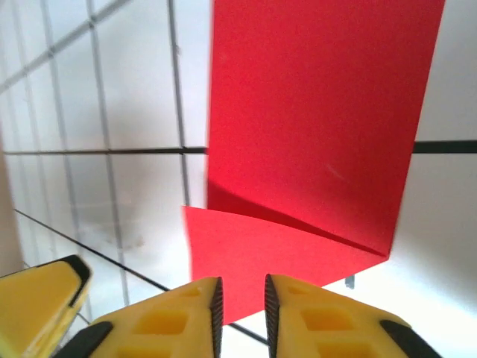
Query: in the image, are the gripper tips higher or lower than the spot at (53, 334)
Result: higher
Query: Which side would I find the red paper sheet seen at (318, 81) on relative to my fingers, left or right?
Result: right
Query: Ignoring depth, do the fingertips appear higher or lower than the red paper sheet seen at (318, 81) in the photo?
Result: lower
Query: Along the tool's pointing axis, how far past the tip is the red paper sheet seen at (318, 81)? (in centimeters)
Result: 5.0cm
